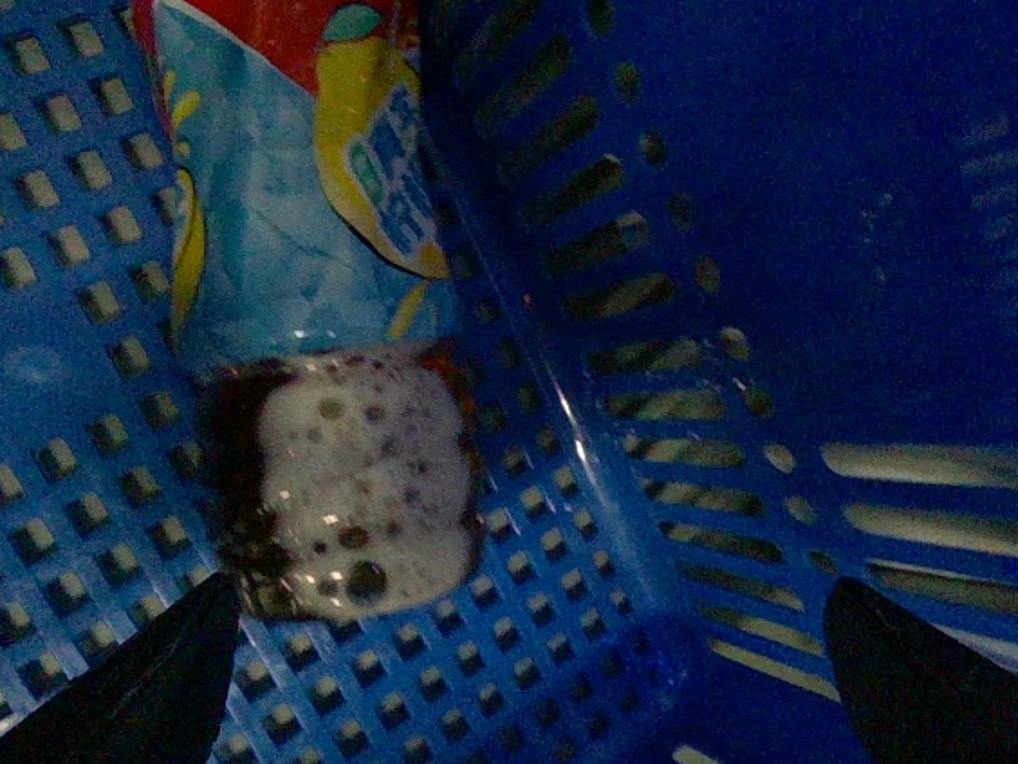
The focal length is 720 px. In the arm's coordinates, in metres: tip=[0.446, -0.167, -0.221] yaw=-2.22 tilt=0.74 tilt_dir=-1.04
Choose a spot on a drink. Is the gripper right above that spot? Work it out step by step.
Drink: at (333, 344)
Where the gripper would land: (423, 586)
Error right in the image ≈ -0.022 m
Error up in the image ≈ 0.046 m
Image right, in the arm's axes = (cos(yaw), sin(yaw)) = (cos(-2.22), sin(-2.22)) = (-0.605, -0.797)
Image up, in the arm's axes = (-sin(yaw), cos(yaw)) = (0.797, -0.605)
Move = error right * image right + error up * image up = -0.022 * (-0.605, -0.797) + 0.046 * (0.797, -0.605) = (0.050, -0.010) m
New position = tip + move = (0.446, -0.167) + (0.050, -0.010) = (0.496, -0.177) m
Distance to move = sqrt(0.050^2 + (-0.010)^2) = 0.051 m
Lined up (within 0.02 m)? 0.051 >= 0.02, so no
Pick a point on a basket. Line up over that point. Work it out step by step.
Basket: at (701, 235)
Where the gripper would land: (423, 586)
Error right in the image ≈ 0.052 m
Error up in the image ≈ 0.074 m
Image right, in the arm's axes = (cos(yaw), sin(yaw)) = (cos(-2.22), sin(-2.22)) = (-0.605, -0.797)
Image up, in the arm's axes = (-sin(yaw), cos(yaw)) = (0.797, -0.605)
Move = error right * image right + error up * image up = 0.052 * (-0.605, -0.797) + 0.074 * (0.797, -0.605) = (0.028, -0.086) m
New position = tip + move = (0.446, -0.167) + (0.028, -0.086) = (0.474, -0.253) m
Distance to move = sqrt(0.028^2 + (-0.086)^2) = 0.090 m
Lined up before moving (within 0.02 m)? 0.090 >= 0.02, so no
